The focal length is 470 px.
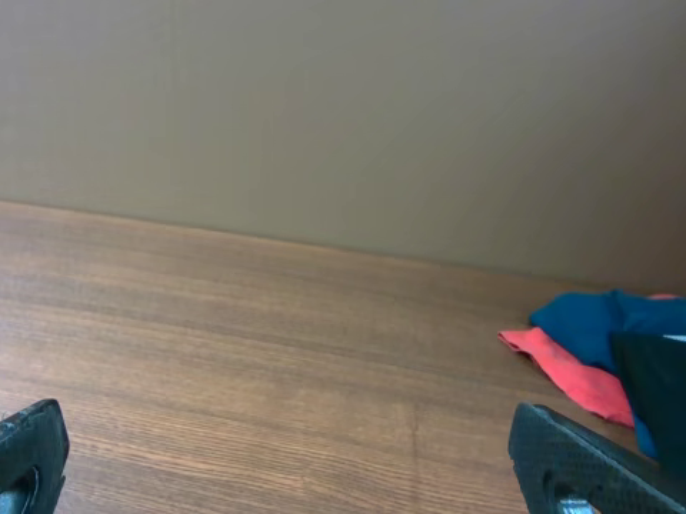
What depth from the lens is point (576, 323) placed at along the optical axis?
46.9cm

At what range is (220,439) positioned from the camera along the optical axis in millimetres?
310

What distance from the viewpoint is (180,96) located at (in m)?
0.530

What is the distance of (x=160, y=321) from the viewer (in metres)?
0.415

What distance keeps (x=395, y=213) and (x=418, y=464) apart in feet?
1.084

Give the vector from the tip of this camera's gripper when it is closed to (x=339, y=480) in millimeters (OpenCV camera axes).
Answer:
(6, 109, 203)

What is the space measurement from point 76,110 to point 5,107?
9.8 cm

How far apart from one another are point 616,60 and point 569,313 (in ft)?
0.868

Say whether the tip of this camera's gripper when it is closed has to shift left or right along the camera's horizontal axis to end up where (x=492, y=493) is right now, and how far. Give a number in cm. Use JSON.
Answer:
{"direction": "right", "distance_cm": 10.6}

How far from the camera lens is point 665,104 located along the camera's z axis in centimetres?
51.8

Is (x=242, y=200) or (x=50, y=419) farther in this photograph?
(x=242, y=200)

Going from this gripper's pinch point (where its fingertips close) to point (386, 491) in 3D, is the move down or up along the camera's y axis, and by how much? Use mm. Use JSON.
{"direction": "down", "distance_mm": 114}

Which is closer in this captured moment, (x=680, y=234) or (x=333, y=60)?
(x=333, y=60)

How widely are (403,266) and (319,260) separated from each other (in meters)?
0.108

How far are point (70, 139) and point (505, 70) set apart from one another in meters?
0.523

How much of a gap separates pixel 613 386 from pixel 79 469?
1.384 feet

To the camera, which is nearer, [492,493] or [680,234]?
[492,493]

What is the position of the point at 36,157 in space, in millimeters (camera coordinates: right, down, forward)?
(-404, -131, 571)

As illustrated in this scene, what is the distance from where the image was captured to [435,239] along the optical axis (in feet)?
1.969

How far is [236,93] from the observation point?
0.527 m

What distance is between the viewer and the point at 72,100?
537mm

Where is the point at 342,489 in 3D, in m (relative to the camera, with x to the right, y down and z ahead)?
(-0.001, 0.146, 0.293)

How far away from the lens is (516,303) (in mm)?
552

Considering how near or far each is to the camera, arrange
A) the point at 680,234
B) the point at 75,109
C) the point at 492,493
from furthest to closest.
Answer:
the point at 680,234 > the point at 75,109 > the point at 492,493

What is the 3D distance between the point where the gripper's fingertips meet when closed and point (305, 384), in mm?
286

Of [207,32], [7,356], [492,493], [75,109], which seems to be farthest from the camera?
[75,109]

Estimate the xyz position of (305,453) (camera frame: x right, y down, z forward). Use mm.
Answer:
(-26, 133, 312)
